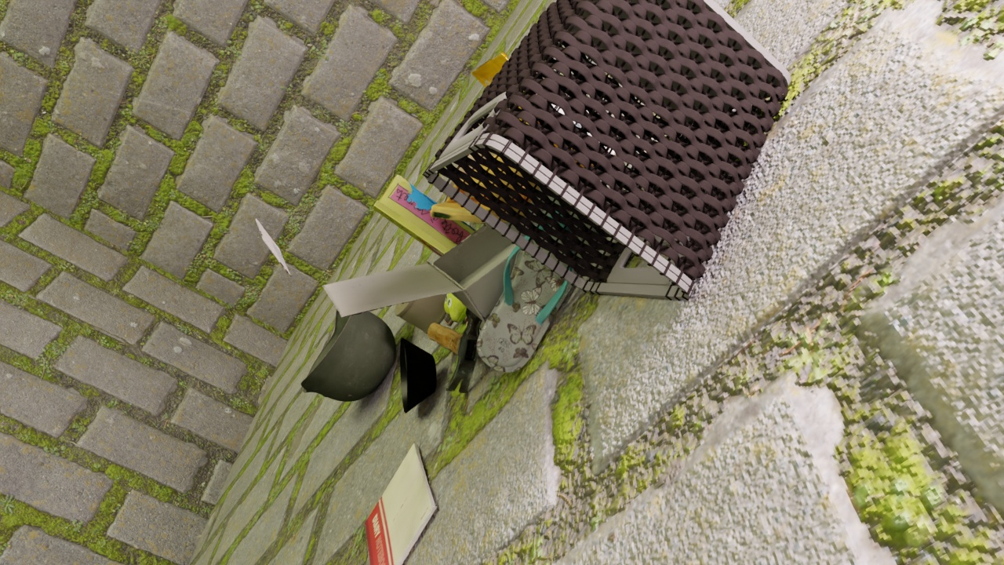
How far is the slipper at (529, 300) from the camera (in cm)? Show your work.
Edges: (543, 264), (485, 366)
Real size across the line of sight ~ 14.7 cm
Apparent size = sqrt((543 - 485)**2 + (366 - 264)**2) = 117 px
Focal length ~ 720 px
Depth = focal length * real size / apparent size = 720 * 14.7 / 117 = 90.5 cm
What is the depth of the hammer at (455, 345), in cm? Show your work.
Edges: (468, 318), (468, 389)
Real size across the line of sight ~ 11.6 cm
Apparent size = 389 - 318 = 71 px
Depth = focal length * real size / apparent size = 720 * 11.6 / 71 = 117.6 cm
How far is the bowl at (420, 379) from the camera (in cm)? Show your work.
Edges: (402, 338), (409, 411)
Real size across the line of sight ~ 12.1 cm
Apparent size = sqrt((409 - 402)**2 + (411 - 338)**2) = 73 px
Depth = focal length * real size / apparent size = 720 * 12.1 / 73 = 119.3 cm
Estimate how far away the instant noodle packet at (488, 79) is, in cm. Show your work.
Edges: (465, 122), (616, 154)
Real size across the line of sight ~ 23.0 cm
Apparent size = sqrt((616 - 465)**2 + (154 - 122)**2) = 154 px
Depth = focal length * real size / apparent size = 720 * 23.0 / 154 = 107.5 cm
